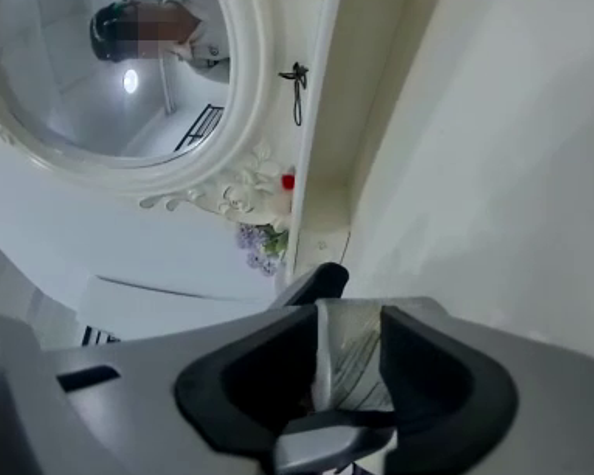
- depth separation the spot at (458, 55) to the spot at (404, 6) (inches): 2
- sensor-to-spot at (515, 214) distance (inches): 3
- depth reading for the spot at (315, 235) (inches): 13
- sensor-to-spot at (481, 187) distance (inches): 4
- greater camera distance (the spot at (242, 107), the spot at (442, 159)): spot at (242, 107)
